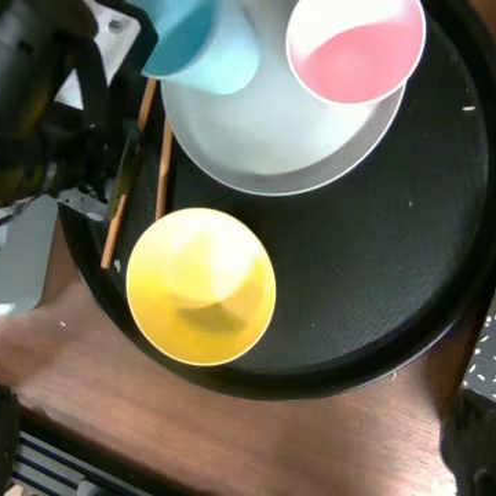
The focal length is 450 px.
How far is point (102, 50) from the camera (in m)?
0.259
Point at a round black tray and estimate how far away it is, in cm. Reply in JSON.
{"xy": [385, 241], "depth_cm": 34.5}
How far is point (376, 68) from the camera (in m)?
0.264
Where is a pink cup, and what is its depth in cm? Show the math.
Location: (357, 39)
Edges: (287, 52), (420, 52)
Size in the image = 420 - 287 = 133 px
Actual size ≈ 7.4 cm
Distance = focal length · actual size / size in the image = 450 · 7.4 / 133 = 25.0 cm
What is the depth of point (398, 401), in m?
0.356
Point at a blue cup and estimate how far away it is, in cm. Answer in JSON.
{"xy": [203, 59], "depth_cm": 28.0}
